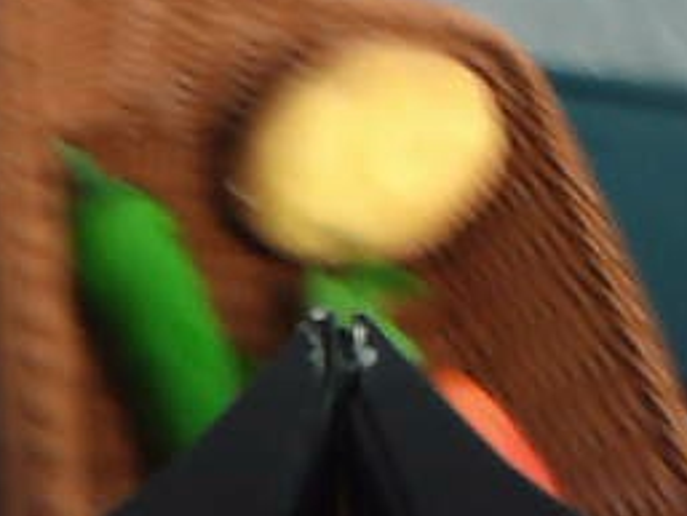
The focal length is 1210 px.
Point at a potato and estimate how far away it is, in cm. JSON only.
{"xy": [370, 156], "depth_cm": 34.3}
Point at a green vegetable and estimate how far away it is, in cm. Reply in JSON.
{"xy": [145, 290], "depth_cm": 30.7}
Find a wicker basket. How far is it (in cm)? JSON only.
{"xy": [126, 44], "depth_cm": 37.0}
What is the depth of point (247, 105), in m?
0.396
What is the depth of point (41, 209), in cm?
28.4
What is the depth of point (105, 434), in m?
0.310
